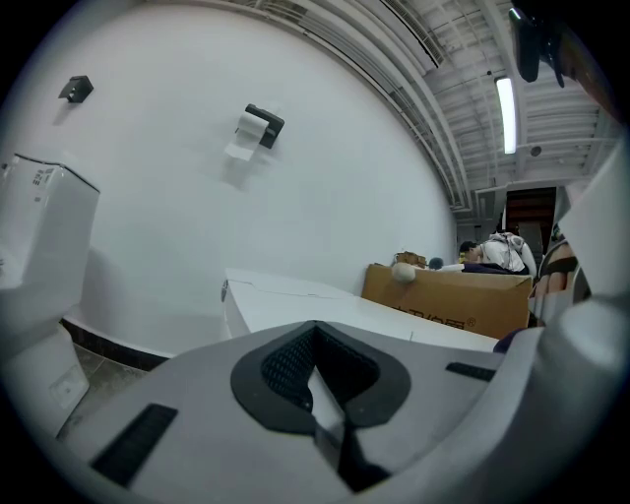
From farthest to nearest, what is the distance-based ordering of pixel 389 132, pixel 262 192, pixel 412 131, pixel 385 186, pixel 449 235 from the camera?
1. pixel 449 235
2. pixel 412 131
3. pixel 389 132
4. pixel 385 186
5. pixel 262 192

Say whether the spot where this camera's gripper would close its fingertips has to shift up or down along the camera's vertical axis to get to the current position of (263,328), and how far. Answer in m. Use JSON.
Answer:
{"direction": "down", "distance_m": 0.026}

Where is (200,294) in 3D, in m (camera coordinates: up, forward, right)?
(-0.160, 0.444, -0.414)

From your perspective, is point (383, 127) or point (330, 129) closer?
point (330, 129)

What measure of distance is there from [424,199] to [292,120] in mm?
1655

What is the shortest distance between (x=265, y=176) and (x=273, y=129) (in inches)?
8.21

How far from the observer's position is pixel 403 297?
626 mm

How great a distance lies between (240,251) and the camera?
1.713 ft

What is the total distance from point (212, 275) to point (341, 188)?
2.413 feet

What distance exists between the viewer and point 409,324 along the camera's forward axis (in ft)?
0.797

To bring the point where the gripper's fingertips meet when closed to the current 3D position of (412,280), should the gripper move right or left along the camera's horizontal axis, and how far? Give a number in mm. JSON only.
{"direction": "right", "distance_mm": 426}

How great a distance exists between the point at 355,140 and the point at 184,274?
118.9 cm

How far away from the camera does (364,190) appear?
2.887 feet

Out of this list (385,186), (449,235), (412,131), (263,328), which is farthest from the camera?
(449,235)

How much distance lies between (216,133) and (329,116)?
0.674 metres

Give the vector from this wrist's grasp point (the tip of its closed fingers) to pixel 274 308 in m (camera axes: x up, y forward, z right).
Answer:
(-0.025, 0.079, -0.064)

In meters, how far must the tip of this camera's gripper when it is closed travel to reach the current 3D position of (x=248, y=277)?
0.276

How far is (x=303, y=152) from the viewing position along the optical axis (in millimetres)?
652

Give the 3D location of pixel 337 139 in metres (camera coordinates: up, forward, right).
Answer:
(0.667, 0.765, 0.129)

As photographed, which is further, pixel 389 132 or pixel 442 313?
pixel 389 132

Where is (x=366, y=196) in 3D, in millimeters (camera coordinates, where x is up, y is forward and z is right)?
(345, 889, 326)

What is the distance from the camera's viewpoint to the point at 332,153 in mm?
744

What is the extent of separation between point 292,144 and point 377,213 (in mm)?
673

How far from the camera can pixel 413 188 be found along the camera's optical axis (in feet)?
4.298

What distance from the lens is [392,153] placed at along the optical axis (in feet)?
3.635

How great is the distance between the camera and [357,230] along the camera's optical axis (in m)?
0.841

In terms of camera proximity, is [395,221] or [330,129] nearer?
[330,129]
